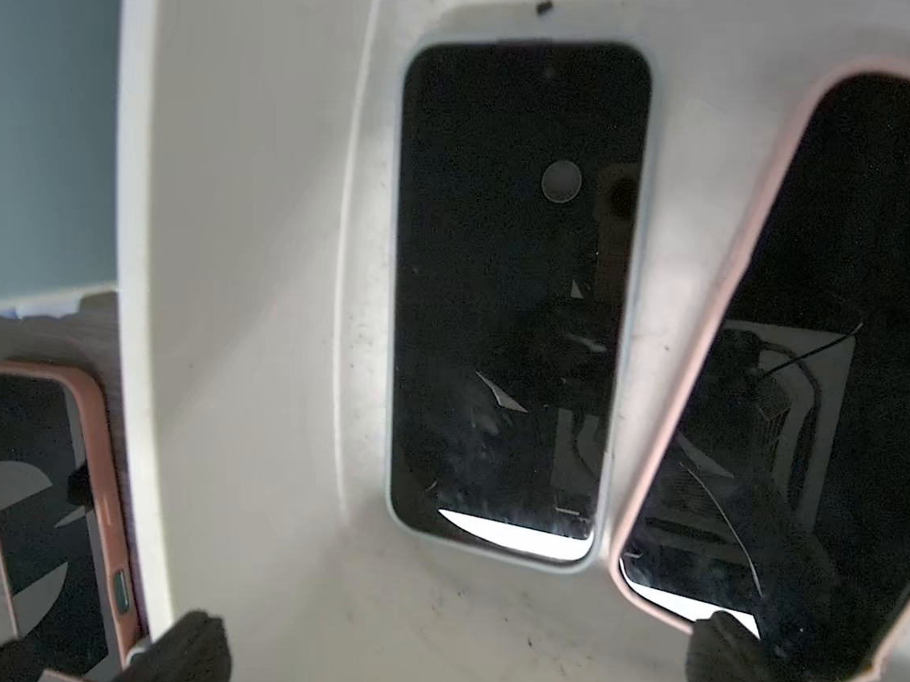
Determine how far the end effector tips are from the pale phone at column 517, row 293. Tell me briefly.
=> About 9.1 cm straight-line.
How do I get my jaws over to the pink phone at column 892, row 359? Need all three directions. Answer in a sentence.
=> You'd move 10.5 cm to the right, 2.0 cm up and 5.7 cm forward.
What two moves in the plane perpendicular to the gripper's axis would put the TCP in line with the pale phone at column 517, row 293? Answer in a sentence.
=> Aligning the claw with the pale phone at column 517, row 293 in gripper coordinates takes 1.1 cm to the right and 2.3 cm up.
